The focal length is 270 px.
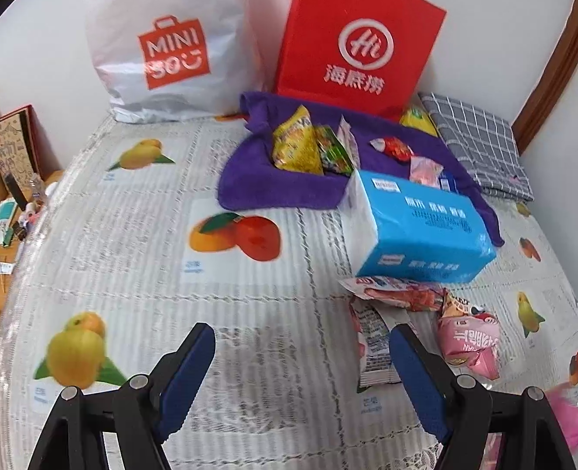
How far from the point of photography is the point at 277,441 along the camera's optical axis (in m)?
0.13

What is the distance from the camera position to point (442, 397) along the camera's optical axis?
2.28 inches

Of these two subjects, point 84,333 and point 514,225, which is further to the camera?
point 514,225

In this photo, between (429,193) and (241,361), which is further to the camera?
(429,193)

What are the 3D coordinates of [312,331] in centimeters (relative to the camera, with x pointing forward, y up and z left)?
(19.3, -7.3, -1.7)

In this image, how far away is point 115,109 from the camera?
32.3 centimetres

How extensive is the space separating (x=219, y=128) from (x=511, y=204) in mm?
594

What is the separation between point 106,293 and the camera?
17.7 cm

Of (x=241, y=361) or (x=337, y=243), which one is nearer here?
(x=241, y=361)

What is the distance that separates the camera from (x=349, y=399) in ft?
0.52

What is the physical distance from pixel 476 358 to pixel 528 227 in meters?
0.45

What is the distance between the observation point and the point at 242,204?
0.830ft

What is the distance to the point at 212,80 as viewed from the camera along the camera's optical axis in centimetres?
31.3

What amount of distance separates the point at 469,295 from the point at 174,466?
317mm

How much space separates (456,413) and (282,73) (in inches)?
16.93

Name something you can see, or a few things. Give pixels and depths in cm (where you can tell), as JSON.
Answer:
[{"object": "red paper bag", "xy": [359, 36], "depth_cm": 30.5}, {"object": "white MINISO bag", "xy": [172, 40]}, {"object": "yellow bag", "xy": [294, 145], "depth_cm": 26.3}, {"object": "purple towel", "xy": [263, 184], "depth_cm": 25.0}, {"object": "blue tissue pack", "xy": [420, 228], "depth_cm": 20.4}, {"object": "grey checked cloth", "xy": [481, 145], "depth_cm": 46.4}]

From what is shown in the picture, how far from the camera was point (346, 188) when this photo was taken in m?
0.26

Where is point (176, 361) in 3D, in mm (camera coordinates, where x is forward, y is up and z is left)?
(80, -43, 40)
